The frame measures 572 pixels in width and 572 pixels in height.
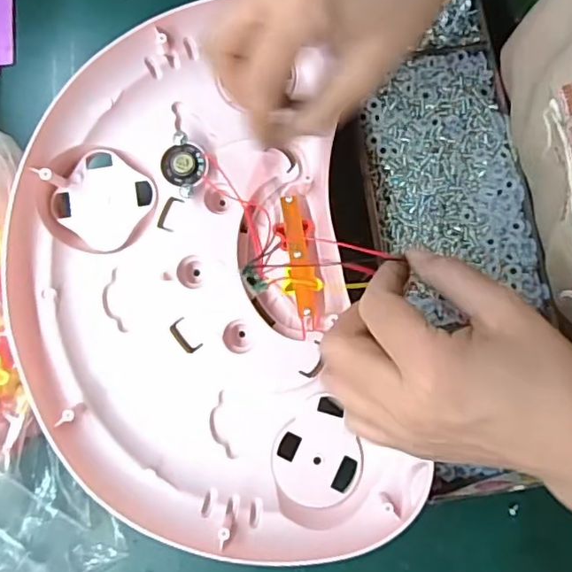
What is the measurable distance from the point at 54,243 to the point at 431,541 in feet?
1.043

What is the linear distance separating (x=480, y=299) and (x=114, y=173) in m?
0.241

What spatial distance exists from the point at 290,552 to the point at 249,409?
0.267ft

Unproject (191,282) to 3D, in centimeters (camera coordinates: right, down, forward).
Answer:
(-6.2, -0.4, 36.9)

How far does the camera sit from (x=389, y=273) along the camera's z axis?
0.922ft

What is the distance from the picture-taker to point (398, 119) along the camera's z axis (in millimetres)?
367

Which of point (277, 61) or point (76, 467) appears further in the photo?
point (76, 467)

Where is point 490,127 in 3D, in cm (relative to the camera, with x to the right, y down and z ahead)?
(13.9, -10.8, 36.6)

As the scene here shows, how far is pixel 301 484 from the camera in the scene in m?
0.360

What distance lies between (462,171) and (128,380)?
0.255 m

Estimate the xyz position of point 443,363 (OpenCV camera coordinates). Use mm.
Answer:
(66, 31, 242)

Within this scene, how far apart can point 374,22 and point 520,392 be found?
172 millimetres

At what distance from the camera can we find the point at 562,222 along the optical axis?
302 millimetres

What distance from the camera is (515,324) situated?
25.4 centimetres

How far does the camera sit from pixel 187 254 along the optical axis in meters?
0.360

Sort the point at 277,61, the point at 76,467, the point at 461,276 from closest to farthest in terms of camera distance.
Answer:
1. the point at 277,61
2. the point at 461,276
3. the point at 76,467

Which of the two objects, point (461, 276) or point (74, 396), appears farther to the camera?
point (74, 396)

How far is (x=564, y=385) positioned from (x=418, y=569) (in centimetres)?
21.3

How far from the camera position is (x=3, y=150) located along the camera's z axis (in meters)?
0.357

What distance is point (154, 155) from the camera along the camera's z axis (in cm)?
36.5

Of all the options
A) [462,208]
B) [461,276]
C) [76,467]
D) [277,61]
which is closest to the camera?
[277,61]

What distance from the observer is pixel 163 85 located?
364 millimetres

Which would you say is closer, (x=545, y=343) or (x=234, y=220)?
(x=545, y=343)
